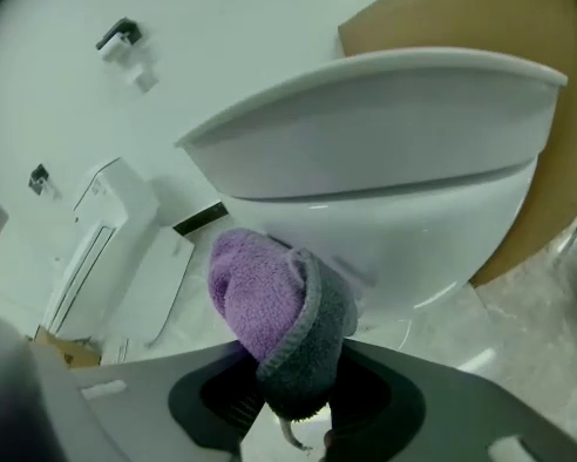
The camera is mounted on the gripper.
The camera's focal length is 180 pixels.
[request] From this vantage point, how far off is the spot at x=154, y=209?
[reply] 759 millimeters
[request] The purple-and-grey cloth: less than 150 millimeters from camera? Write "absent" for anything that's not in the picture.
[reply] Yes
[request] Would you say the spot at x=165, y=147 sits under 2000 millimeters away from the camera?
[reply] Yes
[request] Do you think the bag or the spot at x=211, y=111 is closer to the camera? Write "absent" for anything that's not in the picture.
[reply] absent
